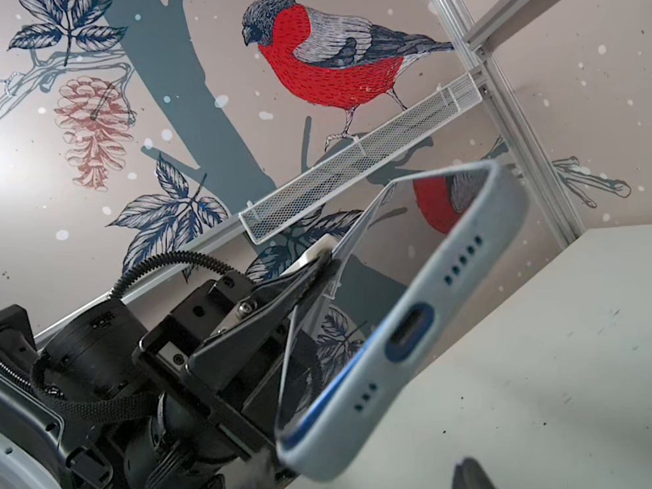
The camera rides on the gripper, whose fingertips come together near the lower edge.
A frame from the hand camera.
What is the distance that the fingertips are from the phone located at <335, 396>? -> 25 millimeters.
